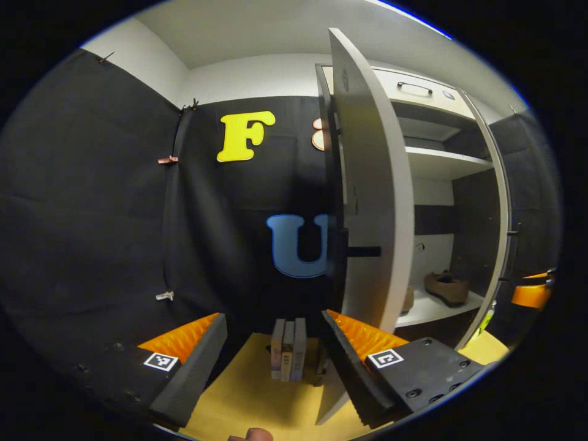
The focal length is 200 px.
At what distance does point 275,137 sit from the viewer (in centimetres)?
88.4

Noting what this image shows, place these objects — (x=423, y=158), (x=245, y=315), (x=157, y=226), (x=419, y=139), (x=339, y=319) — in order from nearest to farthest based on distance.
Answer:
(x=339, y=319), (x=423, y=158), (x=419, y=139), (x=157, y=226), (x=245, y=315)

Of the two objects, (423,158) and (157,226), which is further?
(157,226)

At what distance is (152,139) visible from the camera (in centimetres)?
63.1

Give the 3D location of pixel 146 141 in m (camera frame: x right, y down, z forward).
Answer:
(-0.613, -0.394, 0.590)

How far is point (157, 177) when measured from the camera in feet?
2.258

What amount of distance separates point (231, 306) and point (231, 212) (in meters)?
0.527

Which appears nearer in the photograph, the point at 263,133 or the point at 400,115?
the point at 400,115

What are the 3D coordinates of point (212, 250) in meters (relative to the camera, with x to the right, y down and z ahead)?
(-0.371, 0.159, 0.834)

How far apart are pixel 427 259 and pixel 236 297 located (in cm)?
86.6

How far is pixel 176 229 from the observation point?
0.772 m

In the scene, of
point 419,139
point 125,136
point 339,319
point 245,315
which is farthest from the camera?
point 245,315

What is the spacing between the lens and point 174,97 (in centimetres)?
86.7

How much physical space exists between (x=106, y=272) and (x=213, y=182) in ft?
2.127

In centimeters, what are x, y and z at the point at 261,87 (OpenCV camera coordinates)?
(-15.9, -87.6, 87.8)

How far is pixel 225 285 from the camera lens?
841 mm

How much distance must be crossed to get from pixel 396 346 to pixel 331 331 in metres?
0.048

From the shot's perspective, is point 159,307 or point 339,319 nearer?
point 339,319

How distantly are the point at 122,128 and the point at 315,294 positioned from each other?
1.193m

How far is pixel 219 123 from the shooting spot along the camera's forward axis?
0.865 m

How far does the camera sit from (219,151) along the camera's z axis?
2.813ft

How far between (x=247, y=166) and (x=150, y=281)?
0.737 metres

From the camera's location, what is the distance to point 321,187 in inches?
34.61
